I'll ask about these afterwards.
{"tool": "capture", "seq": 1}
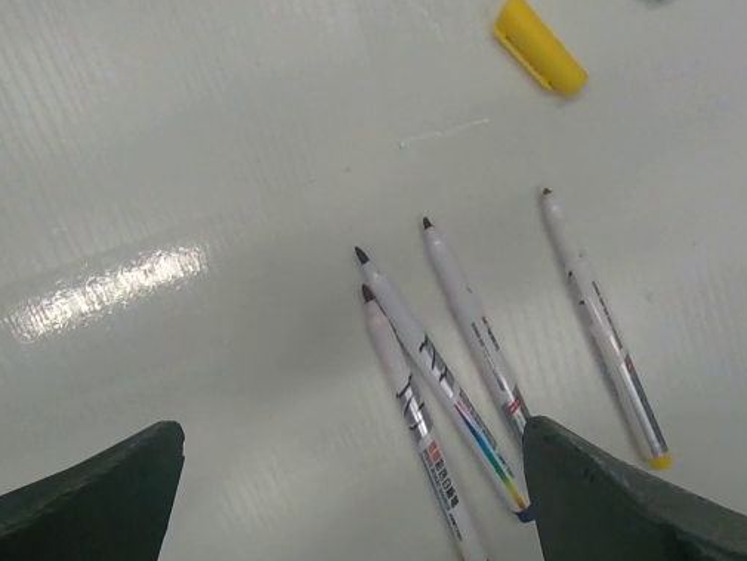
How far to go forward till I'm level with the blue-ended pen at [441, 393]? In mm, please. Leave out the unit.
57
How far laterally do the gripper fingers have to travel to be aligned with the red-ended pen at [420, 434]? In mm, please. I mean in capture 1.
right by 24
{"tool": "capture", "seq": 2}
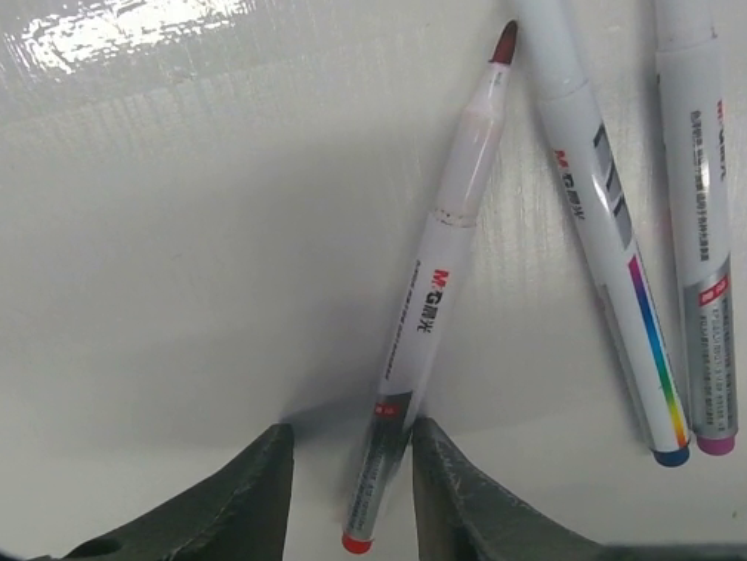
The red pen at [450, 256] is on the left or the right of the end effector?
right
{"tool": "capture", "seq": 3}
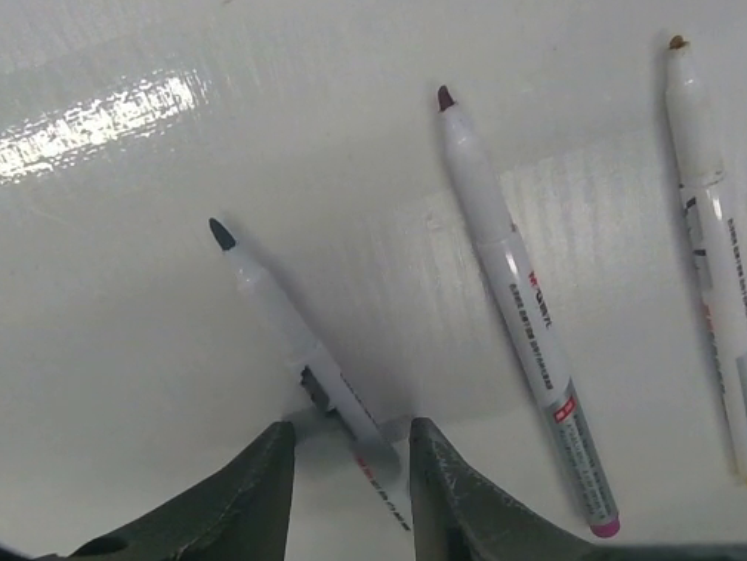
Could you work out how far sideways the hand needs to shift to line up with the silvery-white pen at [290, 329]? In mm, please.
left by 14
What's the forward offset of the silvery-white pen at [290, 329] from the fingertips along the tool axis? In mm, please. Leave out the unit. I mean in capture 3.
12
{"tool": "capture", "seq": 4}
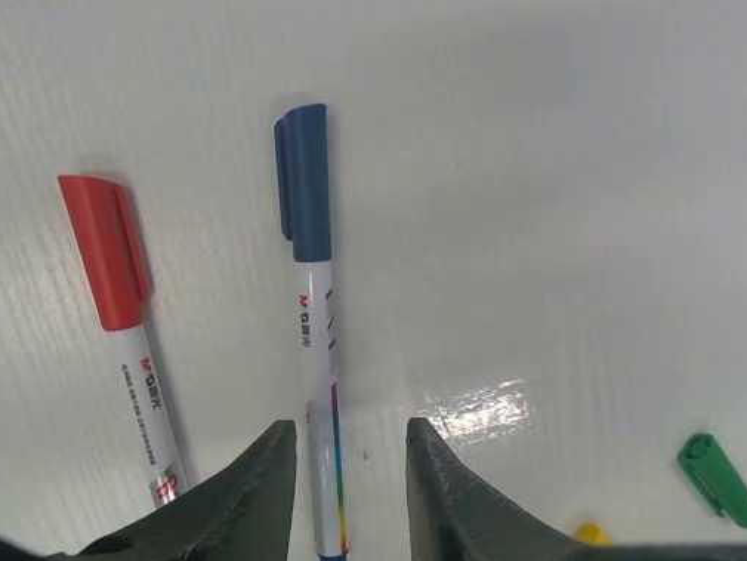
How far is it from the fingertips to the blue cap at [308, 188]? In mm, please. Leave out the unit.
65
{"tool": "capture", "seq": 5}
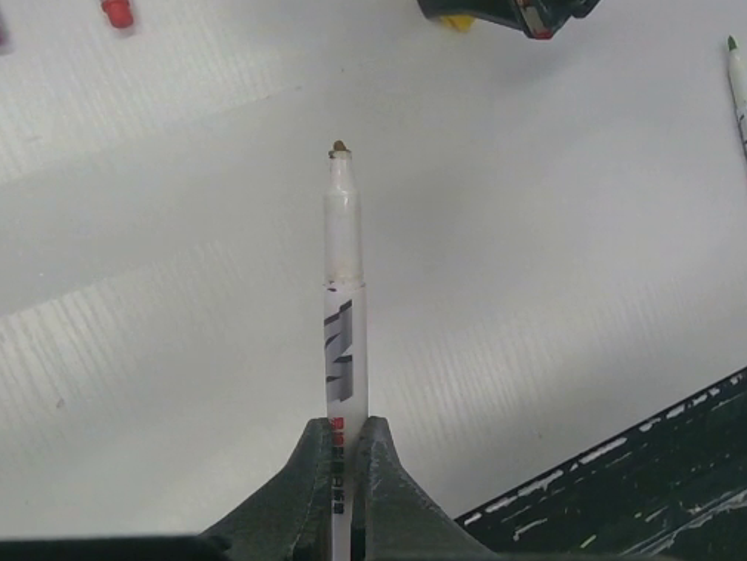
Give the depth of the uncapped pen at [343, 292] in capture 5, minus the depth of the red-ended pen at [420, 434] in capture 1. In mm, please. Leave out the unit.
-108
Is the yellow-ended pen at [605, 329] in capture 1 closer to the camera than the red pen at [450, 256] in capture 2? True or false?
false
